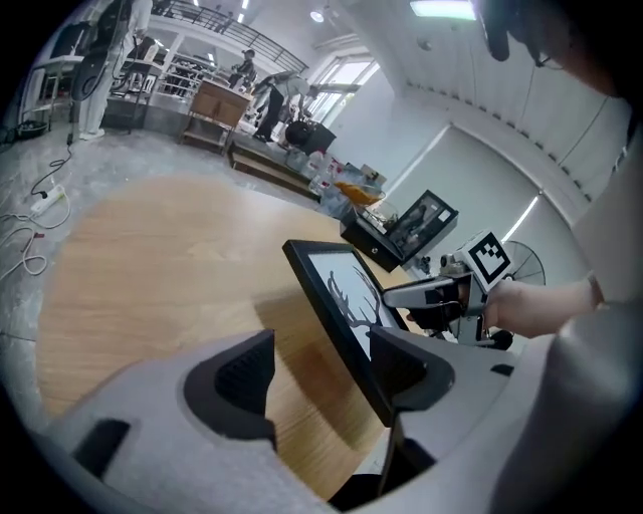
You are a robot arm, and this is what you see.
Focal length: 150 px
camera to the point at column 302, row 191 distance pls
Depth: 222.8 cm.
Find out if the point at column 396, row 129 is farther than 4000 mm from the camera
No.
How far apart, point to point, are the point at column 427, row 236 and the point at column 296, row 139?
Estimated: 295.4 cm.
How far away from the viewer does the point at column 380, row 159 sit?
Roughly 231.6 cm.
